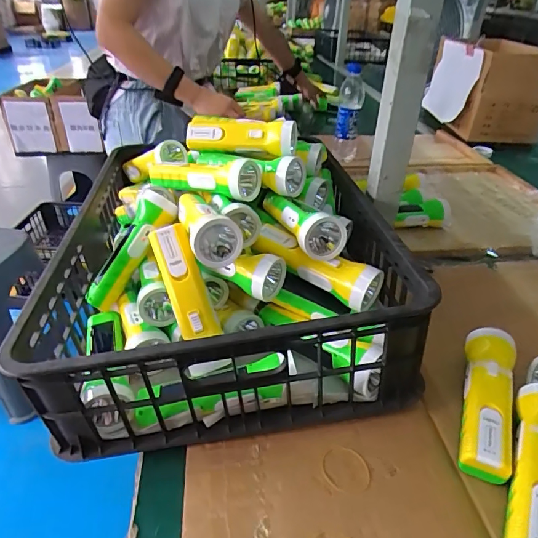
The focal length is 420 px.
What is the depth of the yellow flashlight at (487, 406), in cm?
43.6
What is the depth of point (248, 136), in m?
0.614
